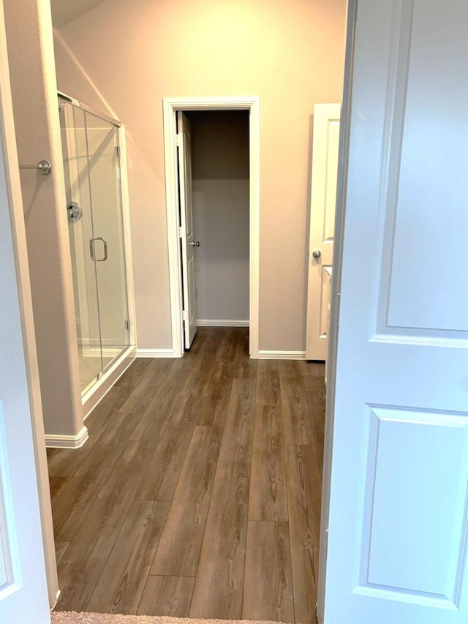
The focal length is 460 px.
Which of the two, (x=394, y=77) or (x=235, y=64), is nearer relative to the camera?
(x=394, y=77)

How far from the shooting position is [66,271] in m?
2.48

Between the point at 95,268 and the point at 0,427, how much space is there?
232 cm

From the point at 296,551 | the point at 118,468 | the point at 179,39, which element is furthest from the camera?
the point at 179,39

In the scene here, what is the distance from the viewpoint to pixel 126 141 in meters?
3.82

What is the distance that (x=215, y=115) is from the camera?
4781mm

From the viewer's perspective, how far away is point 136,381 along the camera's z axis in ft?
12.0

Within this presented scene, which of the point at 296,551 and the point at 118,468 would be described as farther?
the point at 118,468

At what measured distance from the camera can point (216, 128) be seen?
4.84 meters

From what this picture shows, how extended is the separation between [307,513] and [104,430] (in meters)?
1.40

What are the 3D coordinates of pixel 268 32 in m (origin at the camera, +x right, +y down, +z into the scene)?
(0.26, -2.15, 3.56)

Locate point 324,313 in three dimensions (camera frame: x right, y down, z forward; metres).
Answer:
(0.76, 0.01, 3.88)

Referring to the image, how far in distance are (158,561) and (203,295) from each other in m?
3.58

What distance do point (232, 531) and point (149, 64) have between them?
11.2 ft

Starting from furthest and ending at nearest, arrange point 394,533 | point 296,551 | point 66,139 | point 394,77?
point 66,139 → point 296,551 → point 394,533 → point 394,77

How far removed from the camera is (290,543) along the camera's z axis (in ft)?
6.31

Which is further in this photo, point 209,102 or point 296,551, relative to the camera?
point 209,102

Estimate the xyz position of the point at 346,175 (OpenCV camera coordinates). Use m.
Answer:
(0.30, -0.36, 1.23)

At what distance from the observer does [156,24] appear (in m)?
3.59

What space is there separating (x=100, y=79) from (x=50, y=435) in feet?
9.08

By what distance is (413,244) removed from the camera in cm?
119

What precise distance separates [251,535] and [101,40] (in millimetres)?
3662

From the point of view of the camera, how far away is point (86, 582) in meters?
1.72
